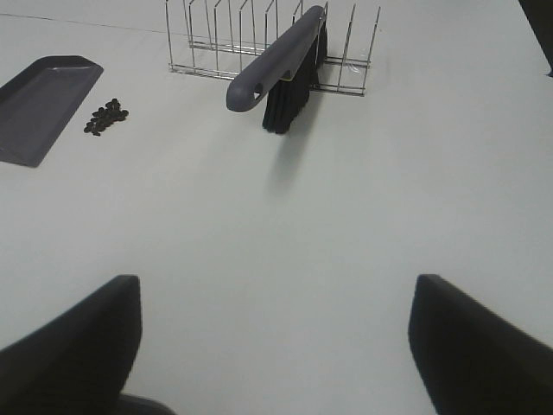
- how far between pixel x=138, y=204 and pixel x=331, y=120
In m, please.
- About 0.277m.
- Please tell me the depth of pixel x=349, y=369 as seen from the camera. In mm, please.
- About 361mm.
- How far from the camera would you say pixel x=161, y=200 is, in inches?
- About 19.0in.
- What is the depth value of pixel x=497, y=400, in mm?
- About 79mm.
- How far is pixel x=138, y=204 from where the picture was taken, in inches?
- About 18.8in.
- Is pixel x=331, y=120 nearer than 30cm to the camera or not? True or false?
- False.
